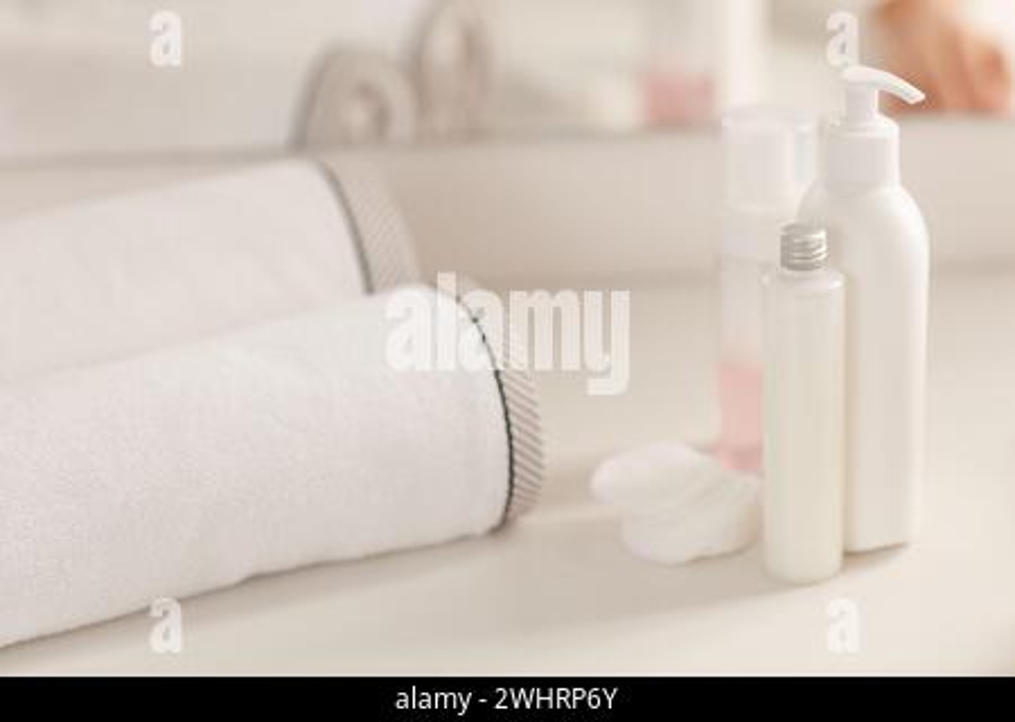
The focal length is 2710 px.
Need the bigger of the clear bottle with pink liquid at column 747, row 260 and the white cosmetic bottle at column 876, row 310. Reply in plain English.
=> The white cosmetic bottle is physically larger.
